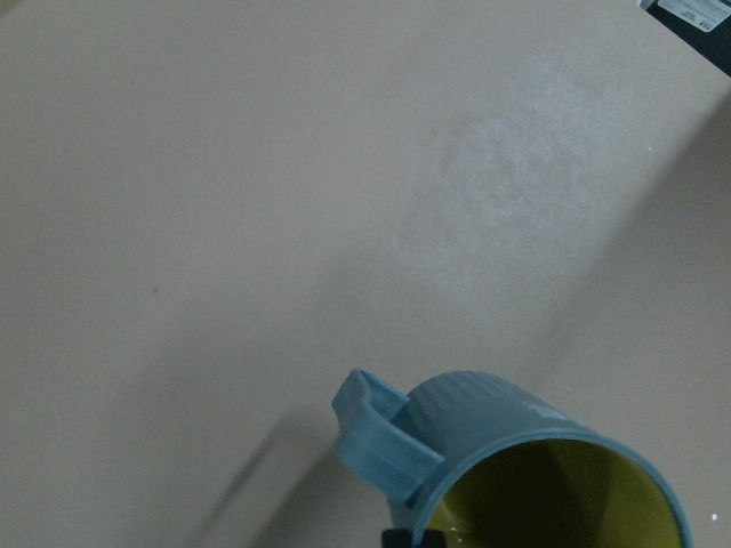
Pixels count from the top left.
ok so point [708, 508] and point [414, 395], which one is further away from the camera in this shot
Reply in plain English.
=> I'd go with point [708, 508].
